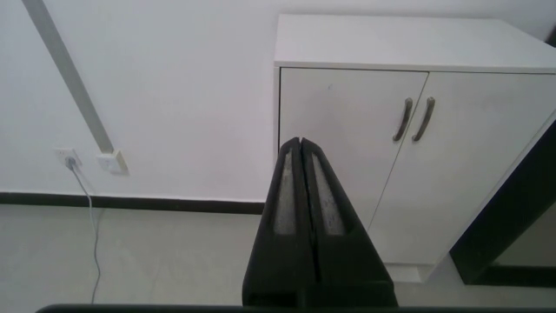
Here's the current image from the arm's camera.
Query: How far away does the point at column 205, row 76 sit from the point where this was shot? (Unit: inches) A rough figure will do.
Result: 35in
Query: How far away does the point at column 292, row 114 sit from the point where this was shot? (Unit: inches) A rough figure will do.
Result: 23in
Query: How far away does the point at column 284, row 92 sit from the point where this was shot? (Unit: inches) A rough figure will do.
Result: 22in
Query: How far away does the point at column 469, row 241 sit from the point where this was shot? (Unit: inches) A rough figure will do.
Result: 42in
